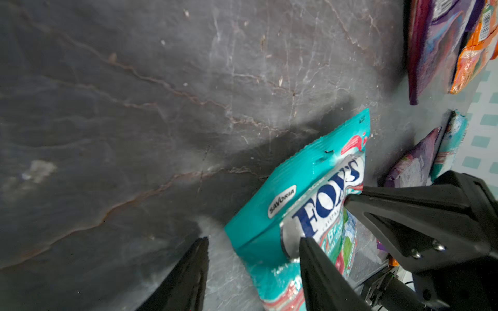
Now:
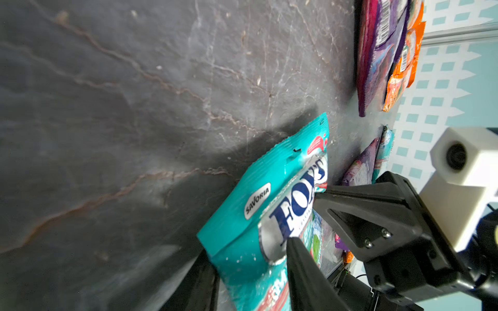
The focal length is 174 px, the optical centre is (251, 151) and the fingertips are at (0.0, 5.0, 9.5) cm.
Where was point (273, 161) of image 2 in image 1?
[301, 163]
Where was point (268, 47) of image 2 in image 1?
[290, 45]
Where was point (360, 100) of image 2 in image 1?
[411, 85]
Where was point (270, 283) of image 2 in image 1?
[291, 278]
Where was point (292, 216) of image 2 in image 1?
[316, 218]
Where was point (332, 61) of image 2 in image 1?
[372, 46]
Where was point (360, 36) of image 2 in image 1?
[411, 10]
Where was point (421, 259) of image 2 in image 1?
[487, 282]
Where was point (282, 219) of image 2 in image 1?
[306, 220]
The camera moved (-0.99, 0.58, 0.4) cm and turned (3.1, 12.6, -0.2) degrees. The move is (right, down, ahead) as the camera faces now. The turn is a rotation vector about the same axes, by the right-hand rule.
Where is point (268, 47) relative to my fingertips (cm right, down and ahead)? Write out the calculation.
In image 1: (290, 45)
Lens distortion: small
Corrected for the turn = (290, 45) rotated by (-3.1, -12.6, 0.2) degrees = (251, 60)
Parallax in x = 251 - 268 = -17 px
Pixels from centre = 251 - 251 = 0 px
Depth = (focal length * move right - pixels from centre * move ahead) / parallax = (174 * (-0.99) - 0 * 0.4) / (-17) = (-172.26 - 0) / (-17) = -172.26 / (-17) = 10.1 cm
Right of the camera ~ 1.0 cm
Down from the camera ~ -5.6 cm
From the fingertips = (right, down, depth) - fingertips = (1.0, -5.6, 10.1) - (0.0, 5.0, 9.5) = (1.0, -10.6, 0.6) cm
Between the fingers? no
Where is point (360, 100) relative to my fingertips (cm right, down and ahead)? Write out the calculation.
In image 1: (411, 85)
Lens distortion: small
Corrected for the turn = (411, 85) rotated by (-3.1, -12.6, 0.2) degrees = (350, 105)
Parallax in x = 350 - 360 = -10 px
Pixels from centre = 350 - 251 = 99 px
Depth = (focal length * move right - pixels from centre * move ahead) / parallax = (174 * (-0.99) - 99 * 0.4) / (-10) = (-172.26 - 39.6) / (-10) = -211.86 / (-10) = 21.2 cm
Right of the camera ~ 13.3 cm
Down from the camera ~ -5.8 cm
From the fingertips = (right, down, depth) - fingertips = (13.3, -5.8, 21.2) - (0.0, 5.0, 9.5) = (13.3, -10.8, 11.7) cm
Between the fingers? no
